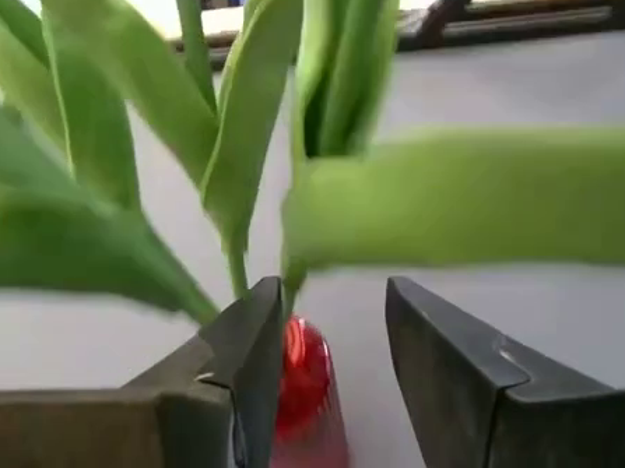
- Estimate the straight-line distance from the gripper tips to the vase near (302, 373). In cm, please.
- 6.9 cm
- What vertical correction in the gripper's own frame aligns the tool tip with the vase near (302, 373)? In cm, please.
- 5.5 cm down
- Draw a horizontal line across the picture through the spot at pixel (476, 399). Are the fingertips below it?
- no
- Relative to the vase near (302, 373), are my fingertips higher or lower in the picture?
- higher
